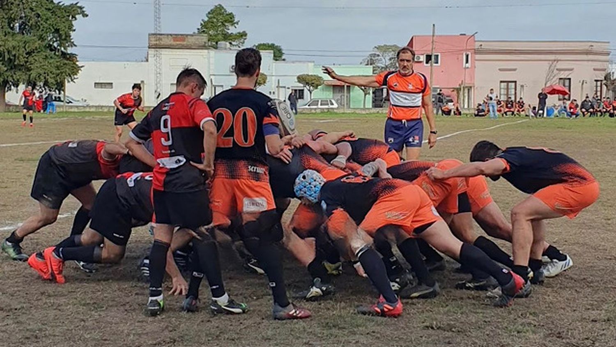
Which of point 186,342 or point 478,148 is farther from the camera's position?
point 478,148

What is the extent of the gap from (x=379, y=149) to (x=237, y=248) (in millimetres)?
1781

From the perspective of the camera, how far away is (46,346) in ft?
16.5

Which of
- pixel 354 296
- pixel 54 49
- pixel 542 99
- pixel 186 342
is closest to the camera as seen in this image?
pixel 186 342

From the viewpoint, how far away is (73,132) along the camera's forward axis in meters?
28.0

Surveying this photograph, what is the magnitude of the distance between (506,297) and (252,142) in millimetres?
2247

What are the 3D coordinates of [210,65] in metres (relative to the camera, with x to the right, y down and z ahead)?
(-9.64, -10.74, 77.50)

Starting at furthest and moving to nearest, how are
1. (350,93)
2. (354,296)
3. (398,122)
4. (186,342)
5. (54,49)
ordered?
(350,93) > (54,49) > (398,122) > (354,296) > (186,342)

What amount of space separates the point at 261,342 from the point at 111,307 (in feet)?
4.98

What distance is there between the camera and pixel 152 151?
21.9 ft

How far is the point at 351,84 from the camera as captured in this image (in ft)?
36.2

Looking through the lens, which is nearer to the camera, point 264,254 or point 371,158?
point 264,254

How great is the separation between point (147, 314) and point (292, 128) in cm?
207

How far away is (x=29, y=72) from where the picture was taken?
6094 cm

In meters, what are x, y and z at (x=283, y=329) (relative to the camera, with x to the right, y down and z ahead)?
(-0.17, 1.07, 5.40)

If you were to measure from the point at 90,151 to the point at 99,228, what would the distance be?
94 cm

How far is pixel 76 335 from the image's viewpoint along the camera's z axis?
5254 millimetres

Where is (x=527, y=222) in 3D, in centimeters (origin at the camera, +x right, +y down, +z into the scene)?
(184, 41, 655)

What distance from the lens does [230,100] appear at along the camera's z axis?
5.92 meters

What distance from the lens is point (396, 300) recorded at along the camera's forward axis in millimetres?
5641

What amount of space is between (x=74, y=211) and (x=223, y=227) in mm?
5268

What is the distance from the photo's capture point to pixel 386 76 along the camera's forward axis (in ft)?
36.4

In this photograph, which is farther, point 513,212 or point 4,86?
point 4,86
